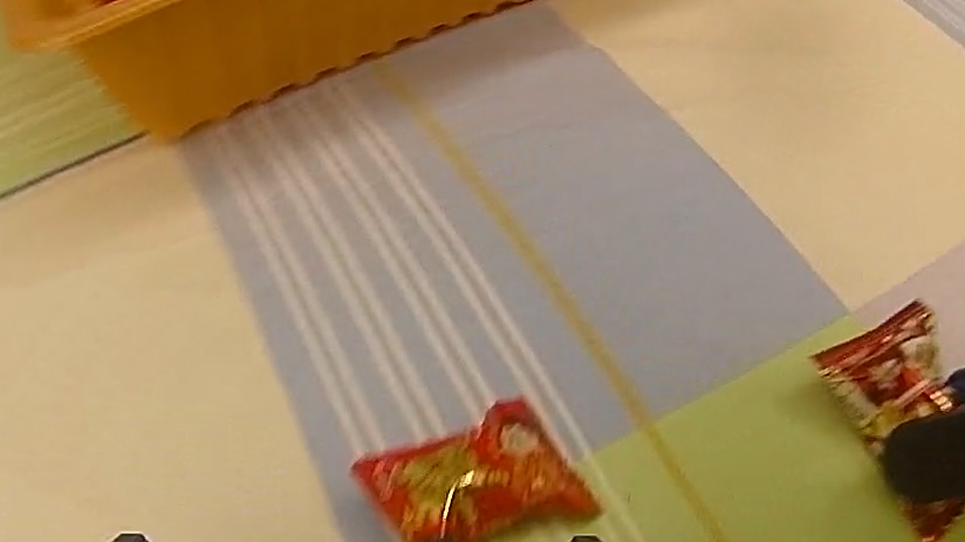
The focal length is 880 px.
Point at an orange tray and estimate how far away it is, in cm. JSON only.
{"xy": [230, 33], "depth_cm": 25.0}
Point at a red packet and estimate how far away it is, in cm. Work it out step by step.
Pixel: (451, 493)
Edge pixels: (392, 525), (558, 450)
Size in the image = √((558 - 392)² + (525 - 450)²) = 182 px
Actual size ≈ 4.1 cm
Depth = focal length · actual size / size in the image = 880 · 4.1 / 182 = 19.8 cm
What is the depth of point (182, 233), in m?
0.262
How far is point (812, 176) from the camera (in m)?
0.244
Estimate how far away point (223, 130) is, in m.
0.289
